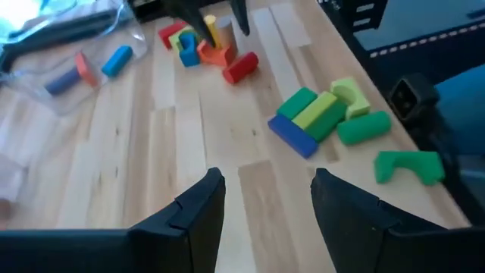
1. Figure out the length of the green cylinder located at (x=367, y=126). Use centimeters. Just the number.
6.6
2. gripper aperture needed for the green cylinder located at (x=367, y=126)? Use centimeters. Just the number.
3.0
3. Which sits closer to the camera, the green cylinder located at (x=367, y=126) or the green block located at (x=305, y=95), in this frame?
green cylinder
